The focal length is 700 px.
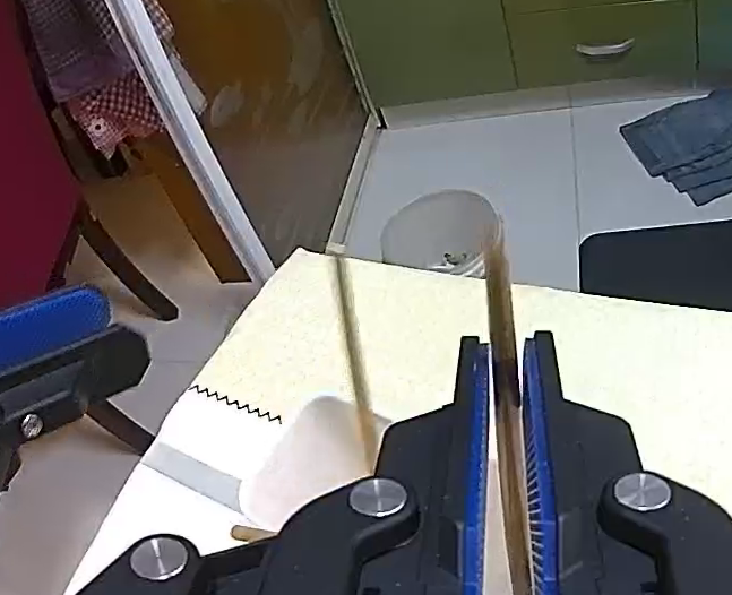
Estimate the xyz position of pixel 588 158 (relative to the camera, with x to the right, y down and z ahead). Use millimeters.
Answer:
(544, -336, 1623)

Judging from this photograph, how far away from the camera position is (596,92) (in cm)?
169.8

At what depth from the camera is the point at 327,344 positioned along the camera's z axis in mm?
518

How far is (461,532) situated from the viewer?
0.080 meters

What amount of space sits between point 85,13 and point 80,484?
0.992 metres

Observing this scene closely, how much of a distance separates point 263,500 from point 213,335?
4.555 feet

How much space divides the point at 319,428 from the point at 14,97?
44.43 inches

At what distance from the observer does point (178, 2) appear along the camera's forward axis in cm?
106.2

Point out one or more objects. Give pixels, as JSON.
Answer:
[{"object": "dark chopstick", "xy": [501, 307]}]

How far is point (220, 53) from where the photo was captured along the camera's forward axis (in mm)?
1190

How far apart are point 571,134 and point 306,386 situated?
1419 mm

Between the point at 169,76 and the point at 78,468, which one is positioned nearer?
the point at 169,76

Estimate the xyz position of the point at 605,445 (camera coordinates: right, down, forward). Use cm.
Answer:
(3.2, 2.1, 9.0)

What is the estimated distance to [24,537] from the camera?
140.4 cm

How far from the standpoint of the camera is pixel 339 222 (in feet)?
5.529

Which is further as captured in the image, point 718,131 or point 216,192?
point 718,131

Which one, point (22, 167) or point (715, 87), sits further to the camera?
point (715, 87)

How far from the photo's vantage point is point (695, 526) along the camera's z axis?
0.070 m
